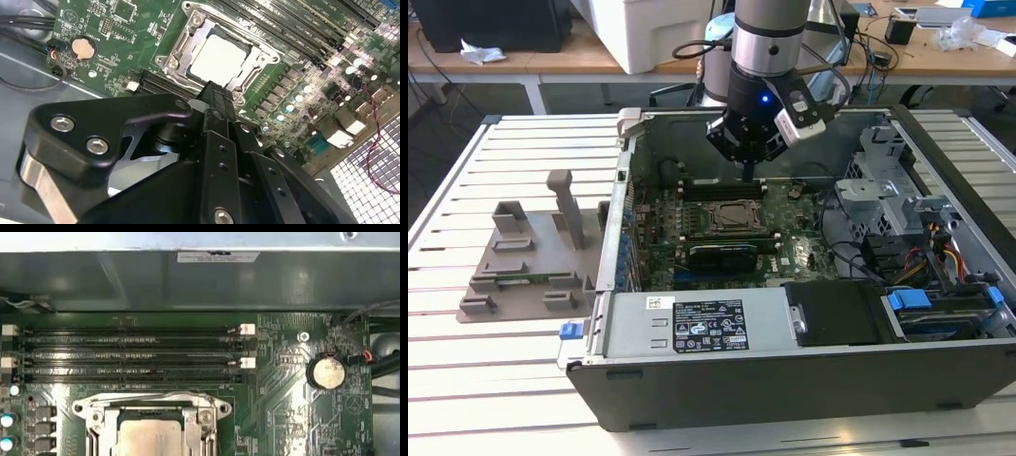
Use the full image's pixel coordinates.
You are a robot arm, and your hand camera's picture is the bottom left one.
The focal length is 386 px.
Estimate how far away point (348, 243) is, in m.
0.105
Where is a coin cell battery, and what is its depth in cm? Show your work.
Location: (322, 370)
Edge pixels: (312, 359), (339, 387)
Size in the image = sqrt((339 - 312)**2 + (387 - 359)**2) = 39 px
True size ~ 2.4 cm
Depth = focal length * true size / size in the image = 386 * 2.4 / 39 = 23.8 cm
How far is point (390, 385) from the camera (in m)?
0.267
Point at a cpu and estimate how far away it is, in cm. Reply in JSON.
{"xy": [147, 454], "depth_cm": 24.4}
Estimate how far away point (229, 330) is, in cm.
25.2
